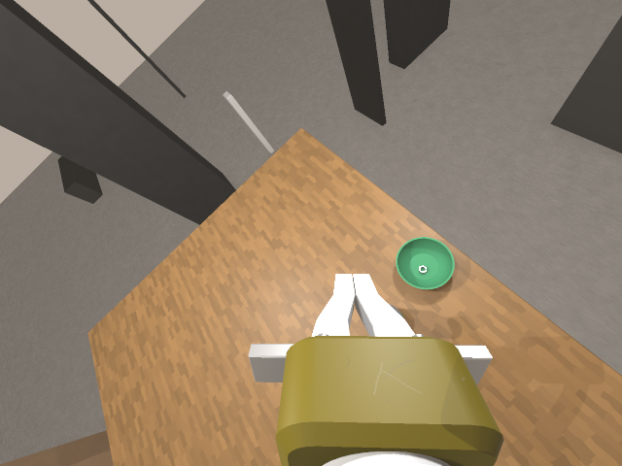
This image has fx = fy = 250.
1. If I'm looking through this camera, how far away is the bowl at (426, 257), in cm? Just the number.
49.3
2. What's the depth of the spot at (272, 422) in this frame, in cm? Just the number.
49.4
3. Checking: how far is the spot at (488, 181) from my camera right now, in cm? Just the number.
136.2
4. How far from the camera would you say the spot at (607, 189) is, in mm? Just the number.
1165
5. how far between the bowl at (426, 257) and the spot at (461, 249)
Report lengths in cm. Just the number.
97.0
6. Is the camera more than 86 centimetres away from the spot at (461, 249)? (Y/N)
Y
